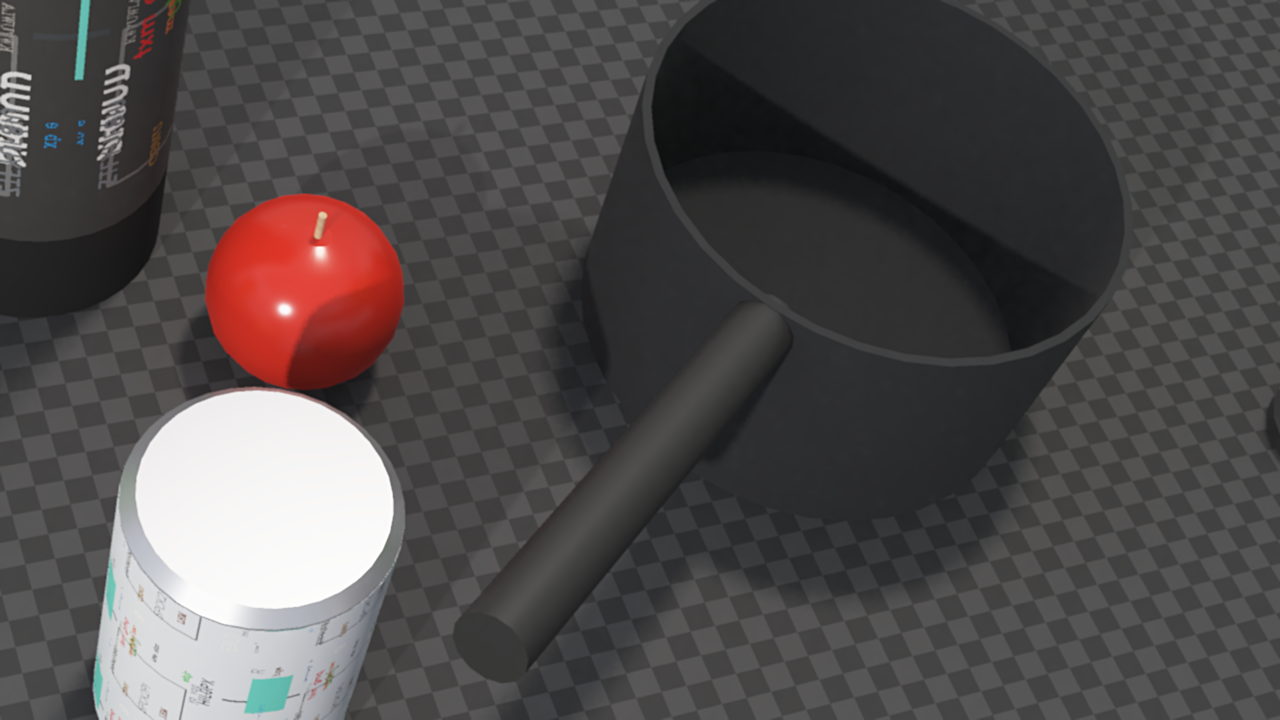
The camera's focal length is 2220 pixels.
### Please report the distance between the lens and the can at (246,562).
Options: 56.0 centimeters | 27.4 centimeters
56.0 centimeters

### Quick check: how far is the spot at (696,173) from the pot at (865,234)?
Options: 4.7 centimeters | 3.2 centimeters | 6.7 centimeters | 9.8 centimeters
6.7 centimeters

### how far is the can at (246,562) from the spot at (1215,448) in real life
Options: 40.5 centimeters | 24.1 centimeters
40.5 centimeters

### Of the spot at (78,143) and the pot at (865,234), is the latter farther from the camera?
Options: No | Yes
Yes

